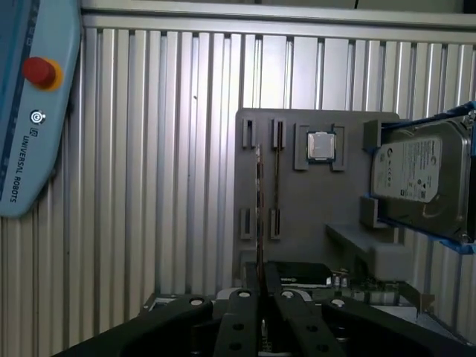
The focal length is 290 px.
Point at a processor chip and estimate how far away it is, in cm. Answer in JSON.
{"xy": [321, 141], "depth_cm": 35.2}
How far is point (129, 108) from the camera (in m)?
0.36
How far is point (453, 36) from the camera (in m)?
0.37
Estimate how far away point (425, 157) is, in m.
0.27
